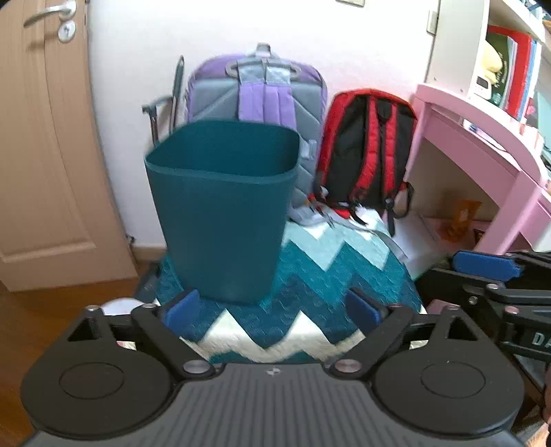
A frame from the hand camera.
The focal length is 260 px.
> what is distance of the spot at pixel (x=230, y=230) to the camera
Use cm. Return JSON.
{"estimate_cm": 35.7}
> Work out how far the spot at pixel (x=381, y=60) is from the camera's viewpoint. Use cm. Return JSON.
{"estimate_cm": 58.1}
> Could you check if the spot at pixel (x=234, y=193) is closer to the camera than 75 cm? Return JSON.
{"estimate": true}
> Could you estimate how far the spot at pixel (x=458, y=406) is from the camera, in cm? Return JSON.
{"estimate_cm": 3.5}
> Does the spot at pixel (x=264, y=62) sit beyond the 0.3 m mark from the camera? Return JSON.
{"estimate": true}
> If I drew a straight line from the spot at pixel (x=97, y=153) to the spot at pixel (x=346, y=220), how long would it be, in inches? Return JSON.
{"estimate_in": 29.9}
